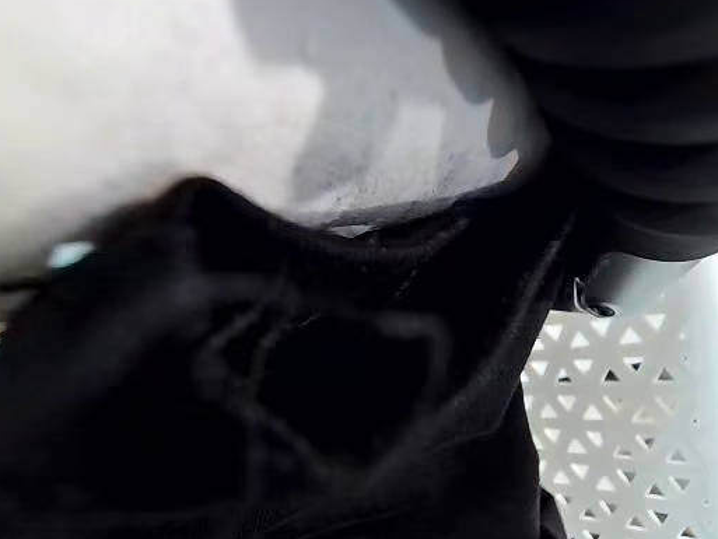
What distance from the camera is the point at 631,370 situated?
12.4cm

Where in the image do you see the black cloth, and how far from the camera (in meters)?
(266, 429), 0.064 meters

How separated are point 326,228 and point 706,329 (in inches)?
4.37

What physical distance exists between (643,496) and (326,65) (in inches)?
5.95

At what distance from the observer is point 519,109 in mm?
68

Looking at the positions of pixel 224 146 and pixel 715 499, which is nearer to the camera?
pixel 224 146

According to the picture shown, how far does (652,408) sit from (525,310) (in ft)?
0.262

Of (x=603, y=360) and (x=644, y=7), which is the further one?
(x=603, y=360)

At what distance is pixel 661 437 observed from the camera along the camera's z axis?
122mm

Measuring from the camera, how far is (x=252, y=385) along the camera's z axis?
0.212 feet

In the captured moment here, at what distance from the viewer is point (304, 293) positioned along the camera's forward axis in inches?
2.54

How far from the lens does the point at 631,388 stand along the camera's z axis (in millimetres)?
125

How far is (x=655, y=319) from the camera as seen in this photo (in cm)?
11.8

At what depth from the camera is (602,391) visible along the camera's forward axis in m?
0.130

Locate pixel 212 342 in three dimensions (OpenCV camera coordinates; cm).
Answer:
(-2.1, 1.1, 6.1)

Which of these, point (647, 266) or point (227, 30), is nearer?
point (227, 30)

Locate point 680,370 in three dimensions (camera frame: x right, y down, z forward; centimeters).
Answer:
(9.3, 2.9, 11.7)

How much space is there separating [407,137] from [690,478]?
134 millimetres
